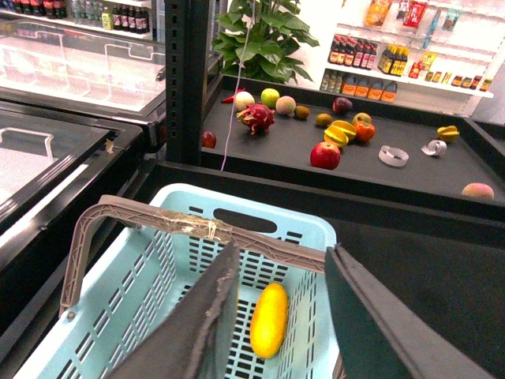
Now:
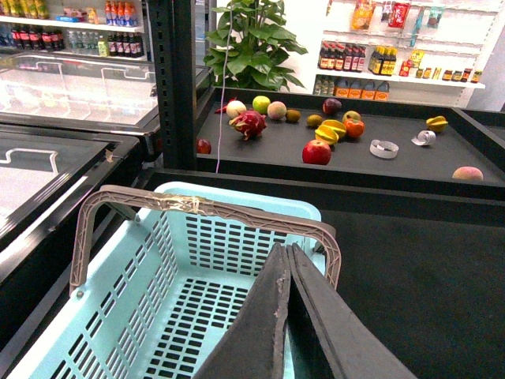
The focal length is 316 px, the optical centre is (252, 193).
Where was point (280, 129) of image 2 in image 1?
[288, 125]
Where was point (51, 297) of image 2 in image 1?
[38, 301]
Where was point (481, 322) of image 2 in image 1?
[488, 354]
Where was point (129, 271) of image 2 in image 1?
[126, 283]
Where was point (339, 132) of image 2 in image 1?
[349, 134]
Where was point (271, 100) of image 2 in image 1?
[281, 94]
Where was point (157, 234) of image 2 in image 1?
[158, 241]
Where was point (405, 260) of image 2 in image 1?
[411, 280]
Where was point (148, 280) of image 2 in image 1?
[145, 291]
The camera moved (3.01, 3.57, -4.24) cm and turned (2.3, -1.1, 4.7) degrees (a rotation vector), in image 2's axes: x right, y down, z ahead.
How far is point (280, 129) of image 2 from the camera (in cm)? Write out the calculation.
In image 1: (288, 125)
Lens distortion: small
Without the rotation = (288, 125) rotated by (-2.3, 1.1, -4.7) degrees = (289, 135)
Parallax in x = 289 - 280 = 9 px, too small to triangulate
Depth: about 133.8 cm
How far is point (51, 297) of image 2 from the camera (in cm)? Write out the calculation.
In image 1: (38, 301)
Lens distortion: small
Without the rotation = (38, 301) rotated by (-2.3, 1.1, -4.7) degrees = (54, 331)
Parallax in y = 331 - 297 = 34 px
Pixels from centre = 331 - 193 = 138 px
Depth = (focal length * move down - pixels from centre * move ahead) / parallax = (316 * 3.57 - 138 * (-4.24)) / 34 = (1128.12 - (-585.12)) / 34 = 1713.24 / 34 = 50.4 cm
